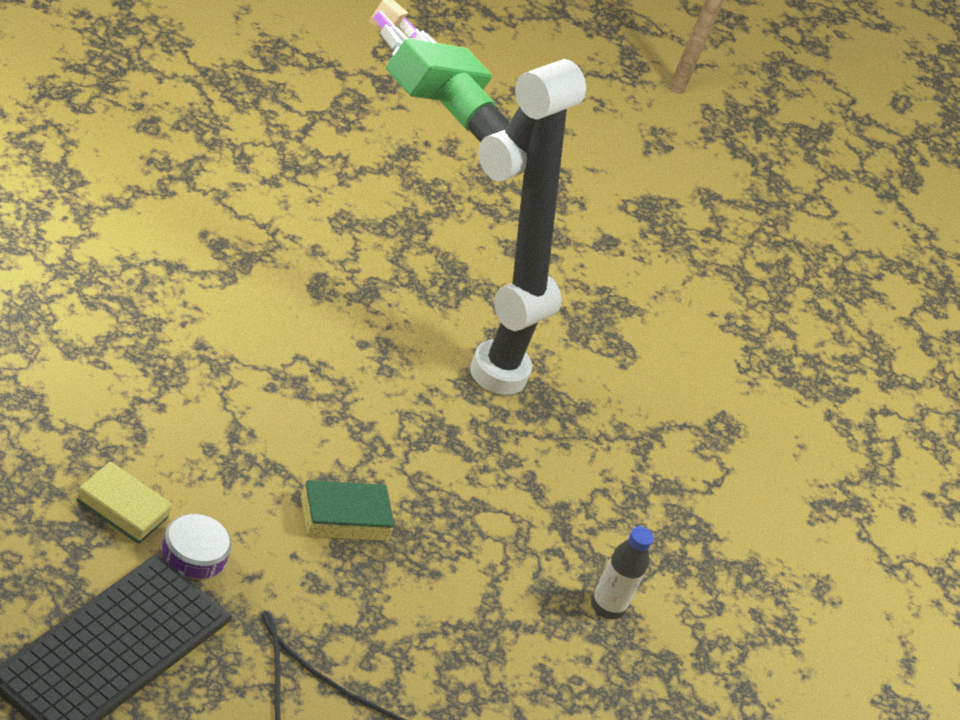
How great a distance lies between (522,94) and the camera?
337.7cm

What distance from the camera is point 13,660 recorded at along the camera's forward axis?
303.9 cm

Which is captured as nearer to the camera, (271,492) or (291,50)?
(271,492)

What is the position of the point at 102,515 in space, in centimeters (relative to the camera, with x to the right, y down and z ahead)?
(-47.7, 19.6, 324.9)

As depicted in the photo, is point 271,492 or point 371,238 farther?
point 371,238

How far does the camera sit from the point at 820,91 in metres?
4.391

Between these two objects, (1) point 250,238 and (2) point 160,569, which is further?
(1) point 250,238

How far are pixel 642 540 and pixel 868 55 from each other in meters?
1.515

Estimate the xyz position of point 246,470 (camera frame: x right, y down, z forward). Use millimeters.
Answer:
(-307, 145, 3383)

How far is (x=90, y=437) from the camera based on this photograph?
3346 mm

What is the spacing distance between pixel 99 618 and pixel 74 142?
0.904 metres

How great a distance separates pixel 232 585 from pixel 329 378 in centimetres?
42.0

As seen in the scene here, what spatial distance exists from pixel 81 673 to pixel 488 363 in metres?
0.828

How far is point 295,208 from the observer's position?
3785 mm

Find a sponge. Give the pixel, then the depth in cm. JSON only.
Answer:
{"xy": [124, 502], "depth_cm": 324.6}

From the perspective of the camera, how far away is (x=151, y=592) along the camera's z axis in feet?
10.394

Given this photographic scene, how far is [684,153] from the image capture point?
13.630ft

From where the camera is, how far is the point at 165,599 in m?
3.166
